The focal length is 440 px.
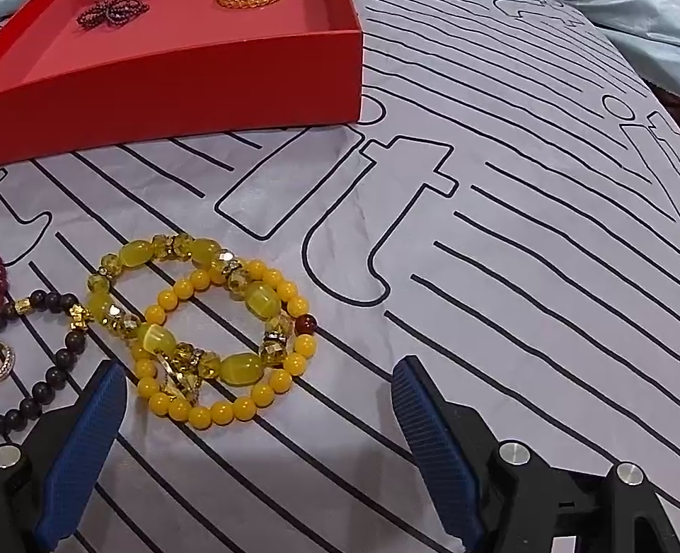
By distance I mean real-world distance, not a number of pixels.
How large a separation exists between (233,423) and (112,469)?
1.76 inches

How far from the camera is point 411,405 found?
4.37 inches

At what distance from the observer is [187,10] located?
28.2cm

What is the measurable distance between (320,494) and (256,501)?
0.019 metres

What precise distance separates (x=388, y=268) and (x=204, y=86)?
11.1cm

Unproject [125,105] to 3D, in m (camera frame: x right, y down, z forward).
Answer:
(-0.097, -0.080, 0.175)

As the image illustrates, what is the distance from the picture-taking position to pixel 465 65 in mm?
239

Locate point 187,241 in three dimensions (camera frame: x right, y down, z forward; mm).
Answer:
(-59, -14, 163)

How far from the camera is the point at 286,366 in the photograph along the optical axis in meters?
0.140

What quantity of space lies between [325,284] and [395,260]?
0.029 metres

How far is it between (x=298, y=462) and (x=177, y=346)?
0.181 feet

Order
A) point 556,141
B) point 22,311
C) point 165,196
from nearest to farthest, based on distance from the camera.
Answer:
point 22,311, point 165,196, point 556,141

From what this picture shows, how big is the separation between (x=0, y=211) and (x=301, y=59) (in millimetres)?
170

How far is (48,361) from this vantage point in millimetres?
139

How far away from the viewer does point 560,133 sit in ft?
0.686

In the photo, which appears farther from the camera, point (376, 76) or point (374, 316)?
point (376, 76)

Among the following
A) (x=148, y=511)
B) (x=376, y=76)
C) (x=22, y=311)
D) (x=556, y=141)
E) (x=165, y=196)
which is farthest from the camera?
(x=376, y=76)

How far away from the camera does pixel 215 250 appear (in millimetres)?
158

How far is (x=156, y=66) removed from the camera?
0.524 feet

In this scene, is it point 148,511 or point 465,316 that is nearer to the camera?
point 148,511

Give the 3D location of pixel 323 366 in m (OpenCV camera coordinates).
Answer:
(-0.005, 0.030, 0.144)

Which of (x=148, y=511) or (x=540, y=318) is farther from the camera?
(x=540, y=318)

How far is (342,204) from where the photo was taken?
0.179m
